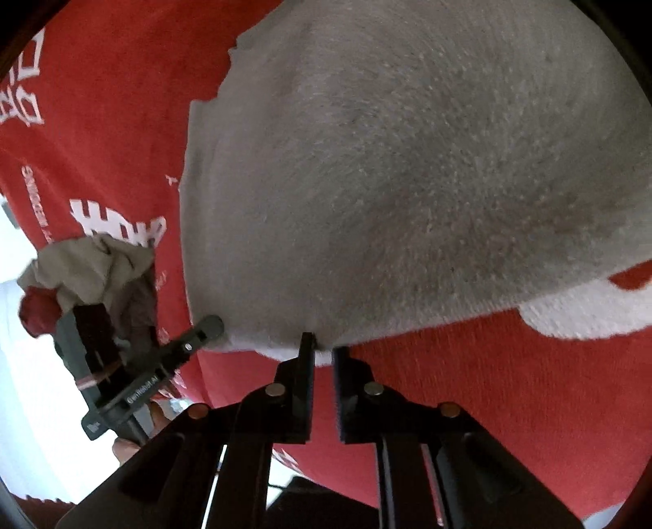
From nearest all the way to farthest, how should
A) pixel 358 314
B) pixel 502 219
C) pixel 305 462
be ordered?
pixel 502 219
pixel 358 314
pixel 305 462

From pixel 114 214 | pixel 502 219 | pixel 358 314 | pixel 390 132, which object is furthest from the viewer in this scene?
pixel 114 214

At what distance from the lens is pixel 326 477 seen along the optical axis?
0.178m

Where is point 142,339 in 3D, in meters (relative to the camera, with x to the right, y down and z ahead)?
(-0.550, 0.193, 0.621)

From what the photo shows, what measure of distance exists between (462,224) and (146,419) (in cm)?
27.9

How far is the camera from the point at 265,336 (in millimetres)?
156

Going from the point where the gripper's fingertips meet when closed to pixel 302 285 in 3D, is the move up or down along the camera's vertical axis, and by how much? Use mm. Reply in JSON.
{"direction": "up", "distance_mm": 32}

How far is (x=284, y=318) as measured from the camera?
0.141 meters

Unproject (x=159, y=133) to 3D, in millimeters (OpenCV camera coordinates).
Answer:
(-222, -199, 253)

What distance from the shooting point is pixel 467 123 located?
0.065 metres

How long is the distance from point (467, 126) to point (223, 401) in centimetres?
39.4

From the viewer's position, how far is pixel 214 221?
19.7 centimetres

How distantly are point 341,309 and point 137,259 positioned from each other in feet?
2.336

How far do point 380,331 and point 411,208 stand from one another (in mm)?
51

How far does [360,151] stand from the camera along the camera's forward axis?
9.8 cm

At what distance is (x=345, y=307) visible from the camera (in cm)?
11.1

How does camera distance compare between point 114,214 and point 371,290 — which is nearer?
point 371,290

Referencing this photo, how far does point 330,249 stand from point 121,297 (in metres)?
0.748

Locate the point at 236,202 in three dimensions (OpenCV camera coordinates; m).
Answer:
(-0.061, -0.055, 0.171)

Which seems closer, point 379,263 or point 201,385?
point 379,263

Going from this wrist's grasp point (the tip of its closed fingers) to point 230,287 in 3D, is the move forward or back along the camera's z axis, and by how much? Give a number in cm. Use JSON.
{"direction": "forward", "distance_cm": 5.6}

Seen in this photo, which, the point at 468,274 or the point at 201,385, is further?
the point at 201,385

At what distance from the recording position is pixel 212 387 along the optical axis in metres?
0.349

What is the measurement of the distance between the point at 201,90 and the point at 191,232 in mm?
175

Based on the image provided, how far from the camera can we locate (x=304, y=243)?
0.415 ft

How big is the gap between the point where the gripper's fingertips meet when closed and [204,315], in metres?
0.143

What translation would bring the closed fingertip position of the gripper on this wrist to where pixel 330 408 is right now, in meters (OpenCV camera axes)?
(0.006, 0.054, 0.027)
